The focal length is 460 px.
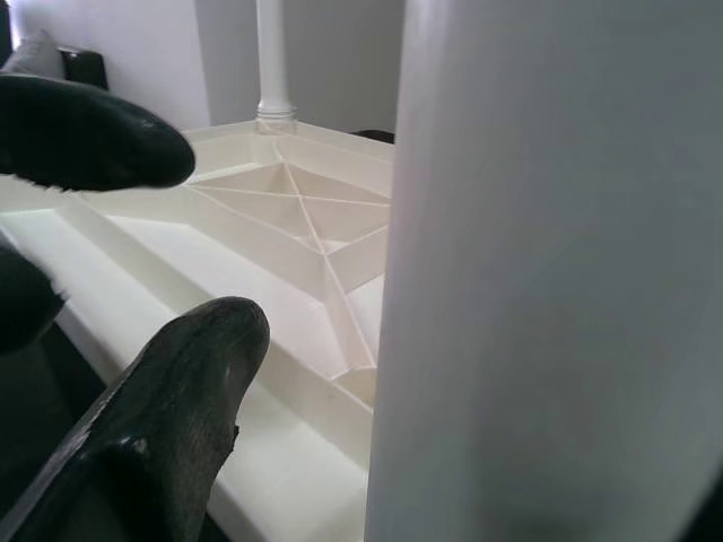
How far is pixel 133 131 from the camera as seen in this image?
11.2cm

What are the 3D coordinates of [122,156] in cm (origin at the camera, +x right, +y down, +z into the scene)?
(-5.8, -2.7, 11.1)

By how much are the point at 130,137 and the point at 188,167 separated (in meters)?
0.015

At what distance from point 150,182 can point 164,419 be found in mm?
75

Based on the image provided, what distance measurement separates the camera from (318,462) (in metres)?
0.152

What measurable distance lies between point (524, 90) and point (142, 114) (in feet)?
0.317

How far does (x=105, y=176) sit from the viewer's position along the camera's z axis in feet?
0.369

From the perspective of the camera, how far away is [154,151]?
0.114 meters

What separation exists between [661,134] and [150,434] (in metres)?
0.072

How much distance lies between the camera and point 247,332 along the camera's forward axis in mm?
89

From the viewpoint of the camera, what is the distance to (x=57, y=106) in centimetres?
11.1

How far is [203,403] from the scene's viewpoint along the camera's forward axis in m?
0.068

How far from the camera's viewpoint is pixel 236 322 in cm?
8.6

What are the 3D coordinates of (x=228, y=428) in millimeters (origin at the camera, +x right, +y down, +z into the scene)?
(-23, 28, 79)

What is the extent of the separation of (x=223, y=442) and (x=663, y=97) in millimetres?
80

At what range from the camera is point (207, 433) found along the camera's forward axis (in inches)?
2.70

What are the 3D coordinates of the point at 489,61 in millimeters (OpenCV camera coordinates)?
(17, -26, 59)
